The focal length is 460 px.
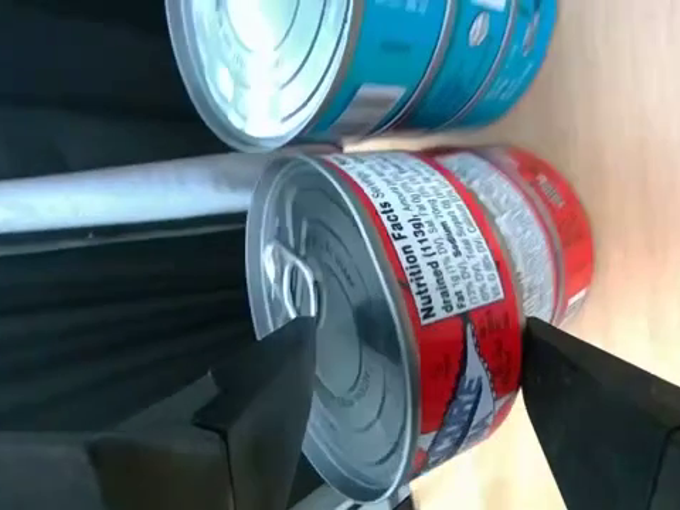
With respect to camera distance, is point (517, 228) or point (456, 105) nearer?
point (517, 228)

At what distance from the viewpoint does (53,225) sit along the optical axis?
88.0cm

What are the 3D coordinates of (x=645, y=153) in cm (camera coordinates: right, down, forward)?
(9.5, -3.2, 13.4)

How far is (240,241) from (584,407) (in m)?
1.128

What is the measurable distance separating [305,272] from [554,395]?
0.064 meters

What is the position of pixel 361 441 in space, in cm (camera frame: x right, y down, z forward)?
(0.6, 4.5, 11.1)

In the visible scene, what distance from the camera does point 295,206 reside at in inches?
4.57

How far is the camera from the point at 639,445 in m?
0.063

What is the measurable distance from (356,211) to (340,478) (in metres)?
0.073

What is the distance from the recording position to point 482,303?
0.315 feet

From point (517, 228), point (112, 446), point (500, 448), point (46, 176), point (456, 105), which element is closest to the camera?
point (112, 446)

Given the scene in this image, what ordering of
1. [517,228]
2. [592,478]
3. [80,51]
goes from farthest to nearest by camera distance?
[80,51] > [517,228] > [592,478]

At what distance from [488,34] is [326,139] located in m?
0.053

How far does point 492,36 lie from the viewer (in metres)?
0.125

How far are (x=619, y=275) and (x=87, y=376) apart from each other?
97.0 centimetres

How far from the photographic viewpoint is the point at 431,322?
91 millimetres

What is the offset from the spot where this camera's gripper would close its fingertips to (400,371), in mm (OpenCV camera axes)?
(-7, 4, -16)

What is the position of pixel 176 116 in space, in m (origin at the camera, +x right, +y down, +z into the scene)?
(-0.342, -0.291, 1.000)

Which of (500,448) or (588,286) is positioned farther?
(500,448)

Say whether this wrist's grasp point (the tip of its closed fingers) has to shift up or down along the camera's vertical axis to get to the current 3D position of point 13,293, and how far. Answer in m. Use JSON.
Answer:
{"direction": "down", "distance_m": 0.048}

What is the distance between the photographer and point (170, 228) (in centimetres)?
105.8

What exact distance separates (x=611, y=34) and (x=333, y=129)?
94 mm

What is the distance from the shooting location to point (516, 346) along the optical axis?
3.91 inches

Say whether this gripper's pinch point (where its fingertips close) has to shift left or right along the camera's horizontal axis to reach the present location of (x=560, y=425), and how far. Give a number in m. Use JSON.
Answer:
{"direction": "right", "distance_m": 0.024}

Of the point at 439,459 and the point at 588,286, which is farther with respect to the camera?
the point at 588,286

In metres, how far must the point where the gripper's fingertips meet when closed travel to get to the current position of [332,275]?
0.026

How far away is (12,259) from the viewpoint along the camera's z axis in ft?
2.795
